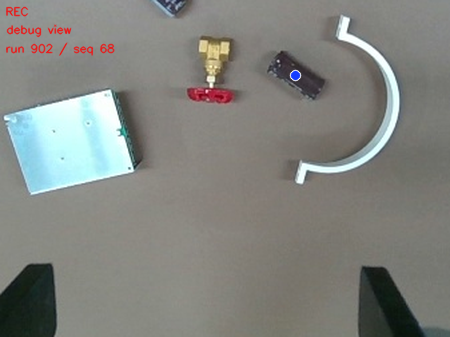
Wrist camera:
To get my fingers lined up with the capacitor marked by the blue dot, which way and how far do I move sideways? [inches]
2.9 in right
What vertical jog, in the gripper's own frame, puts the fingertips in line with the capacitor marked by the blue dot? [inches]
2.0 in up
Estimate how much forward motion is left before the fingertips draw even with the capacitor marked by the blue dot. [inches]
about 16.7 in
